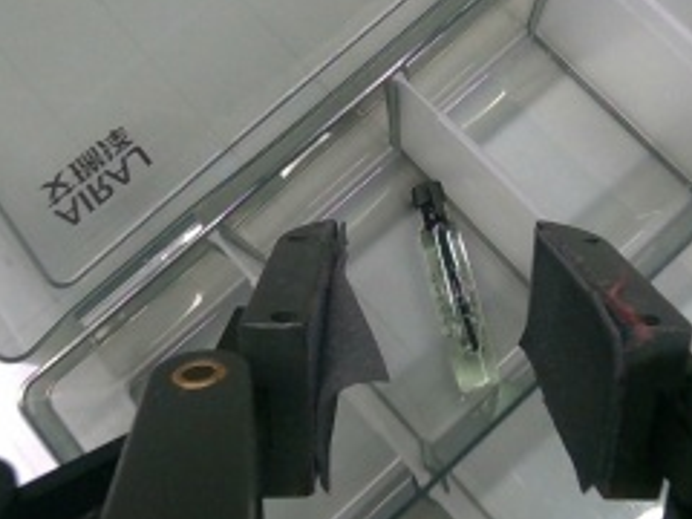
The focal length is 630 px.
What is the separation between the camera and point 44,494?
6.5cm

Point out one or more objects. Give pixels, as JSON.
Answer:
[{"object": "small glass vial", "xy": [454, 301]}]

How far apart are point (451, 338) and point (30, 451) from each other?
11.0 cm

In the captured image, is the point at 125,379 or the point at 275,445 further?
the point at 125,379

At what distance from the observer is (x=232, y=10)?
17.6 cm

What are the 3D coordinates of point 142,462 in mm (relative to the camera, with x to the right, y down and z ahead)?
(-18, 18, 58)

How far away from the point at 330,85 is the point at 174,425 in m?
0.125

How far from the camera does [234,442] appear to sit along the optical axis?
0.060 metres

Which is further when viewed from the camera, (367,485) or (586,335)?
(367,485)

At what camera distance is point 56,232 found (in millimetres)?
151

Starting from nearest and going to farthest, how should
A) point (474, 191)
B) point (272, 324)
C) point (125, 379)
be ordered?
point (272, 324) < point (474, 191) < point (125, 379)

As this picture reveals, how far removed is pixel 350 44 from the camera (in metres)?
0.171

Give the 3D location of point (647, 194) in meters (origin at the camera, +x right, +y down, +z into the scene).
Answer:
(0.077, -0.017, 0.156)

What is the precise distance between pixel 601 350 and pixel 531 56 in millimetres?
112

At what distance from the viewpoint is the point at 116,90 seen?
0.576 ft

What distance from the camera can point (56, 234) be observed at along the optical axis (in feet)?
0.494

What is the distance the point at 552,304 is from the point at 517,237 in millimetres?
48

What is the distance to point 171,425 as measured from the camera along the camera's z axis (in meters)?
0.063
